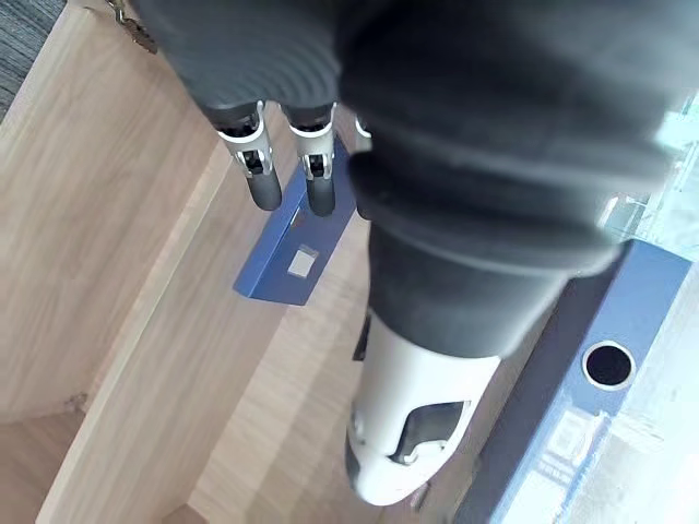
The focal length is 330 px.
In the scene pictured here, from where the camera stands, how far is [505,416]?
295mm

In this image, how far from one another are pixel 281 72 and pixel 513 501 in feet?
0.90

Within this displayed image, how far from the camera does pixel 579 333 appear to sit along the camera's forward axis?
23.1 cm

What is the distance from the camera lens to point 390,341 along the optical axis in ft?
0.20

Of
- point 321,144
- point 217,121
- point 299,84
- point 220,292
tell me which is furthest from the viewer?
point 220,292

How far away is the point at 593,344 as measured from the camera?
0.713 ft

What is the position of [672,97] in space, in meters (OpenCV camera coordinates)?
(0.039, -0.022, 0.040)

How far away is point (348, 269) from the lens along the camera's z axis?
69.4 cm

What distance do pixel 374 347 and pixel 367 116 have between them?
41mm

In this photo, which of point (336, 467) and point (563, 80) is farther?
point (336, 467)

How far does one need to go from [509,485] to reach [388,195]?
25.0 centimetres

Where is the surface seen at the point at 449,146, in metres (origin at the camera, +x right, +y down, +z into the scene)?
(0.012, -0.016, 0.043)

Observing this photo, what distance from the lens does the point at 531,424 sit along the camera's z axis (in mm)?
235

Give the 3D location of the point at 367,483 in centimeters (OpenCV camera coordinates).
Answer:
(0.2, 4.7, 7.4)

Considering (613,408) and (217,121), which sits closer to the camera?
(217,121)

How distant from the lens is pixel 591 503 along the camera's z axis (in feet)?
0.69

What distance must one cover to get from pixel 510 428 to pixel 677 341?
130 millimetres

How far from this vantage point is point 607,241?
0.05 metres

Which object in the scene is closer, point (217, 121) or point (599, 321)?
point (217, 121)

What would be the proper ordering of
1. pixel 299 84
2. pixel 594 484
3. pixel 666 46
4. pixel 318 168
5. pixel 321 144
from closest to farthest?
pixel 666 46 → pixel 299 84 → pixel 321 144 → pixel 318 168 → pixel 594 484

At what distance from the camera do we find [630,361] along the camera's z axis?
0.21m

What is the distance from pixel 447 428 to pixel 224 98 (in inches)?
3.54

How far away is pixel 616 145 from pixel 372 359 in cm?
5.0
